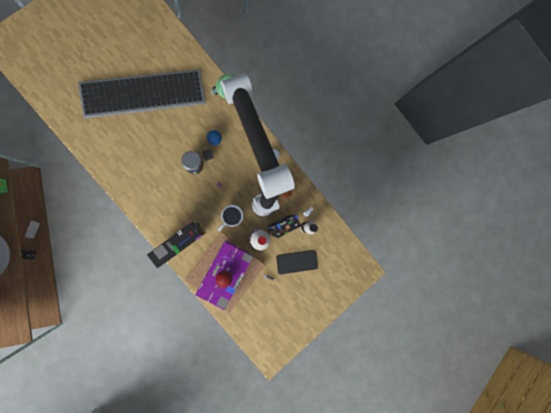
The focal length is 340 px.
The 3D distance between the ball at (213, 138) and the phone at (297, 261) comes to 56cm.
The ball at (213, 138) lies at roughly 122cm from the camera.
The z-distance from the camera to the phone at (297, 261) is 129cm.
From the box at (284, 225) to the surface at (261, 264) it is 22cm.
From the lens, the box at (284, 225) is about 112cm away.
